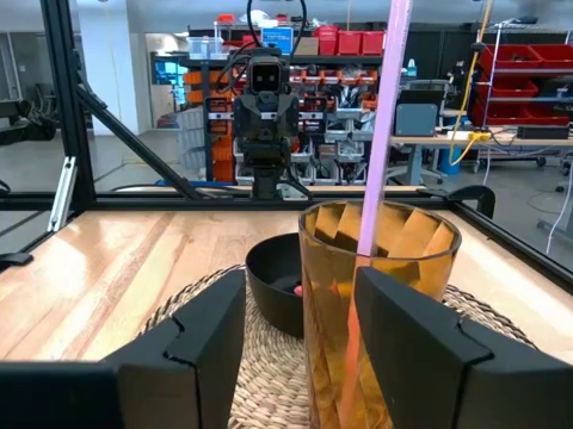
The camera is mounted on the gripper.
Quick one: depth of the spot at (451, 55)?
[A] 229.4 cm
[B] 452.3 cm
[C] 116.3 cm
[B]
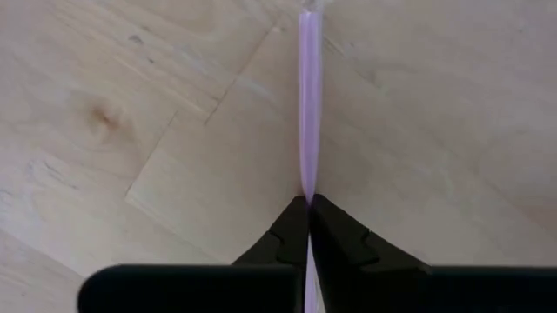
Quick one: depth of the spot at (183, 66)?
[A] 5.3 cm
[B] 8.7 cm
[B]
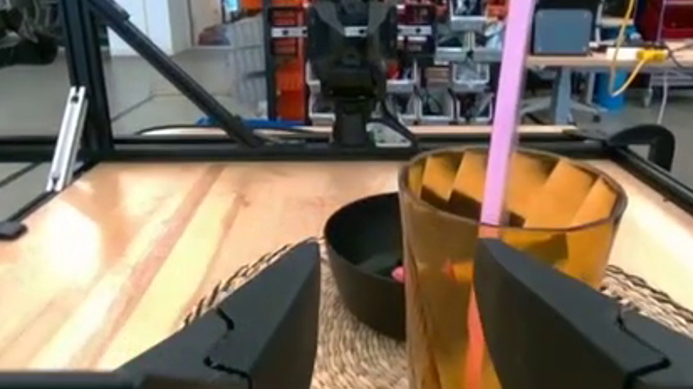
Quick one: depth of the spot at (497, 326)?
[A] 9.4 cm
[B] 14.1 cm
[A]
